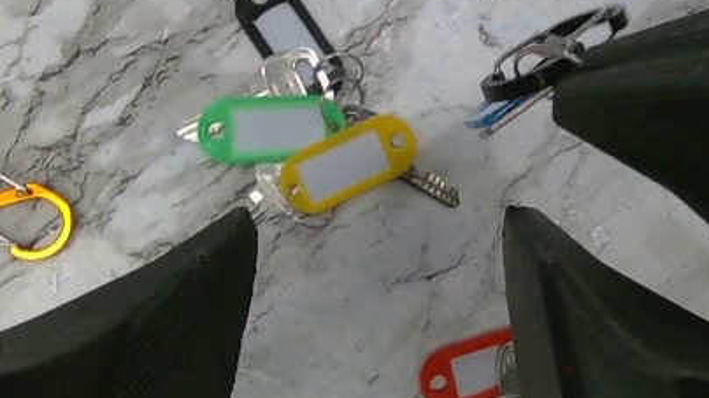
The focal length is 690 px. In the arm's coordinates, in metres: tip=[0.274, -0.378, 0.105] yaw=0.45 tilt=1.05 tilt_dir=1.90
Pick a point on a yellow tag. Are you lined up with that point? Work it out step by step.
Yellow tag: pixel (369, 153)
Going straight down, the gripper lands at: (336, 233)
Gap right in the picture ≈ 0.011 m
Gap up in the picture ≈ 0.027 m
Picture right, in the arm's axes = (cos(yaw), sin(yaw)) = (cos(0.45), sin(0.45)) = (0.900, 0.435)
Picture up, in the arm's axes = (-sin(yaw), cos(yaw)) = (-0.435, 0.900)
Move = gap right × picture right + gap up × picture up = 0.011 × (0.900, 0.435) + 0.027 × (-0.435, 0.900) = (-0.002, 0.029) m
Goal = tip + move = (0.274, -0.378) + (-0.002, 0.029) = (0.272, -0.349) m
Distance to move = √((-0.002)² + 0.029²) = 0.029 m
Lined up (within 0.02 m)? 0.029 ≥ 0.02, so no
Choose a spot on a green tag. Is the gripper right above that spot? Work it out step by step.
Green tag: pixel (241, 128)
Going straight down, the gripper lands at: (336, 233)
Gap right in the picture ≈ -0.032 m
Gap up in the picture ≈ 0.034 m
Picture right, in the arm's axes = (cos(yaw), sin(yaw)) = (cos(0.45), sin(0.45)) = (0.900, 0.435)
Picture up, in the arm's axes = (-sin(yaw), cos(yaw)) = (-0.435, 0.900)
Move = gap right × picture right + gap up × picture up = -0.032 × (0.900, 0.435) + 0.034 × (-0.435, 0.900) = (-0.044, 0.017) m
Goal = tip + move = (0.274, -0.378) + (-0.044, 0.017) = (0.230, -0.361) m
Distance to move = √((-0.044)² + 0.017²) = 0.047 m
Lined up (within 0.02 m)? 0.047 ≥ 0.02, so no
